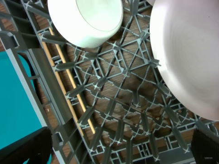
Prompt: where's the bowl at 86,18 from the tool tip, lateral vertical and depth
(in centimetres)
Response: 4.9 centimeters left, 6.6 centimeters up, 14.9 centimeters forward

